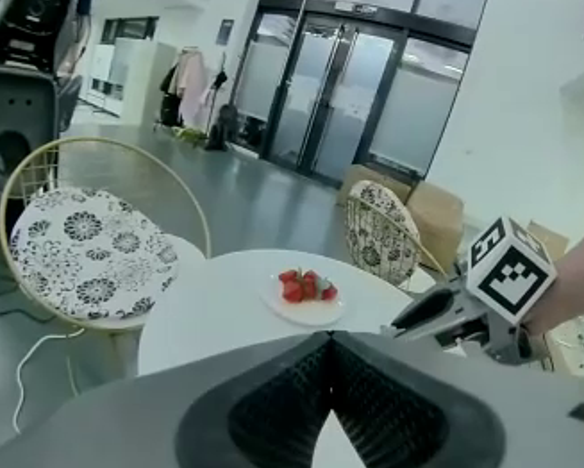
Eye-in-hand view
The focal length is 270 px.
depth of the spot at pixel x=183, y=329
Roughly 0.34m.
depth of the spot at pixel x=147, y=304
Roughly 0.57m.
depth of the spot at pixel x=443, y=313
Roughly 0.27m.
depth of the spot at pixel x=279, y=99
Roughly 3.97m.
